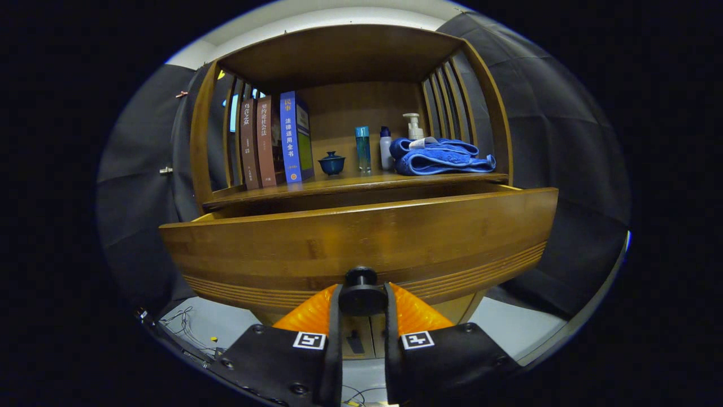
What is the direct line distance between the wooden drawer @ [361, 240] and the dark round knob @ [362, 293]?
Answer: 4.5 cm
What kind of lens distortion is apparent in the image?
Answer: The image shows strong fisheye distortion, with straight edges appearing curved and black areas surrounding the round view.
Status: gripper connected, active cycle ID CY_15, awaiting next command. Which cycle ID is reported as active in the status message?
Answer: The active cycle ID is CY_15.
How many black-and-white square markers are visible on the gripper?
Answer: There are two black-and-white square markers on the gripper.
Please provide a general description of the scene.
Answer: A gripper with orange fingers is positioned in front of a wooden cabinet whose wide front drawer is pulled open. The shelf above holds upright books, a dark lidded vessel, several bottles and a bundle of blue fabric. Dark cloth hangs around the cabinet.
